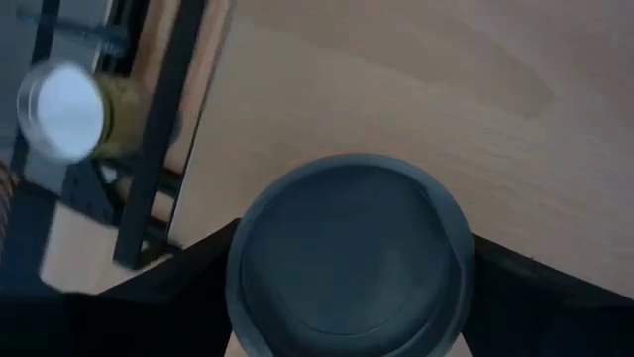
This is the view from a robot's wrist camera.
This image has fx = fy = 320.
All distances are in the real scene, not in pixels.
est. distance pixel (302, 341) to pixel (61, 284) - 39.4 cm
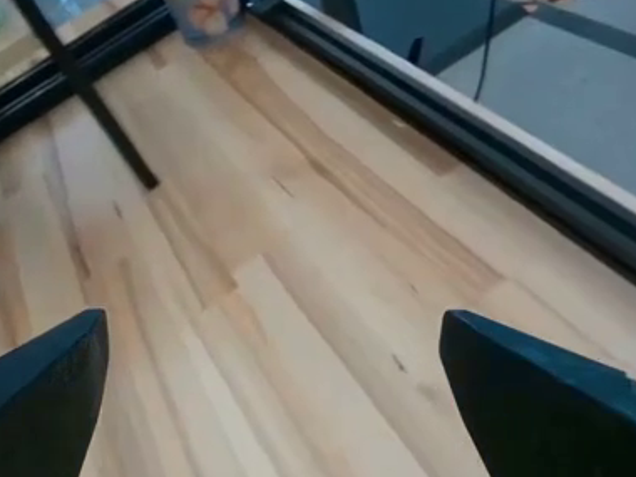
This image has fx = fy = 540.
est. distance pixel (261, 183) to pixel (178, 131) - 11.5 cm
